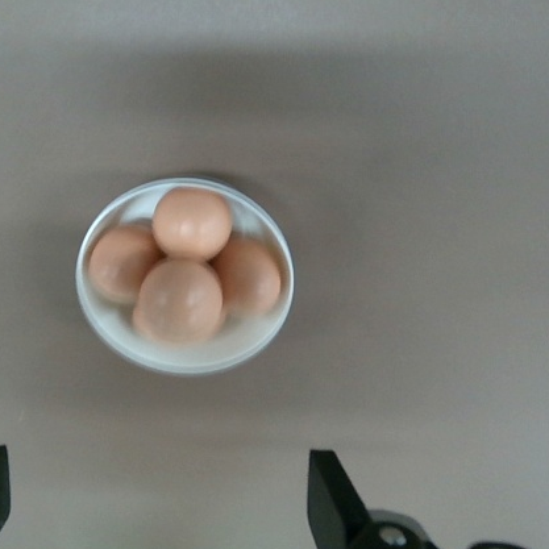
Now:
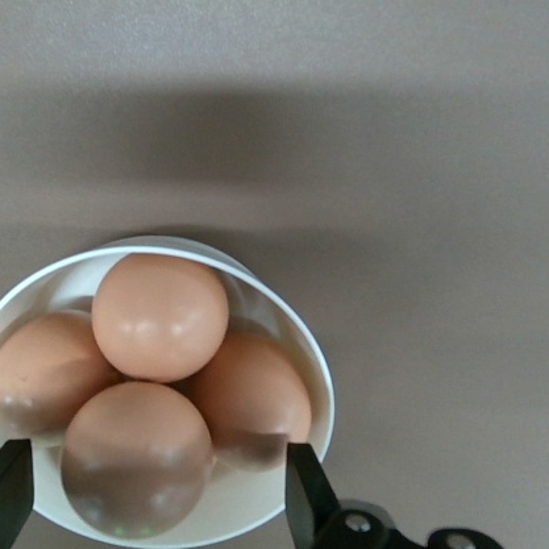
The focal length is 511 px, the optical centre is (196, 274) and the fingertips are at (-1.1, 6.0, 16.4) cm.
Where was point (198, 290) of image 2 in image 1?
[215, 209]
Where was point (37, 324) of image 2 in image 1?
[116, 231]
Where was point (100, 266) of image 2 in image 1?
[154, 196]
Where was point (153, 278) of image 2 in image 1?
[189, 201]
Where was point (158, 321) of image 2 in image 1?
[191, 226]
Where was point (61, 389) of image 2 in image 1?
[134, 266]
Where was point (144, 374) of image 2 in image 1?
[184, 255]
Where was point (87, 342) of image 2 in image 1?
[147, 241]
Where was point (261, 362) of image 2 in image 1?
[251, 253]
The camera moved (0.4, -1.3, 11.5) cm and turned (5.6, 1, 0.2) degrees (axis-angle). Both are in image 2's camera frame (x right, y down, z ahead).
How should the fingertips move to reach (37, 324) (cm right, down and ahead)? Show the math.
In image 1: (116, 231)
Lens distortion: small
Corrected for the turn = (116, 231) rotated by (-5.6, -1, -0.2) degrees = (107, 281)
Disparity in x = 107 - 37 = 70 px
Pixels from centre = 107 - 196 = -89 px
Depth = (focal length · move right - pixels from centre · move ahead) / disparity = (511 · 0.4 - (-89) · 11.5) / 70 = (204.4 - (-1023.5)) / 70 = 1227.9 / 70 = 17.5 cm
Right of the camera = (x - centre x) · depth / focal length = (37 - 196) · 17.5 / 511 = -5.4 cm
Down from the camera = (y - centre y) · depth / focal length = (324 - 274) · 17.5 / 511 = 1.7 cm
Offset = (right, down, depth) - fingertips = (-5.4, 1.7, 17.5) - (-1.1, 6.0, 16.4) = (-4.3, -4.3, 1.1) cm
Between the fingers? no
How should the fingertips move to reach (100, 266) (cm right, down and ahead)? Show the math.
In image 1: (154, 196)
Lens distortion: small
Corrected for the turn = (154, 196) rotated by (-5.6, -1, -0.2) degrees = (145, 247)
Disparity in x = 145 - 100 = 45 px
Pixels from centre = 145 - 196 = -51 px
Depth = (focal length · move right - pixels from centre · move ahead) / disparity = (511 · 0.4 - (-51) · 11.5) / 45 = (204.4 - (-586.5)) / 45 = 790.9 / 45 = 17.6 cm
Right of the camera = (x - centre x) · depth / focal length = (100 - 196) · 17.6 / 511 = -3.3 cm
Down from the camera = (y - centre y) · depth / focal length = (266 - 274) · 17.6 / 511 = -0.3 cm
Offset = (right, down, depth) - fingertips = (-3.3, -0.3, 17.6) - (-1.1, 6.0, 16.4) = (-2.2, -6.3, 1.2) cm
Between the fingers? no
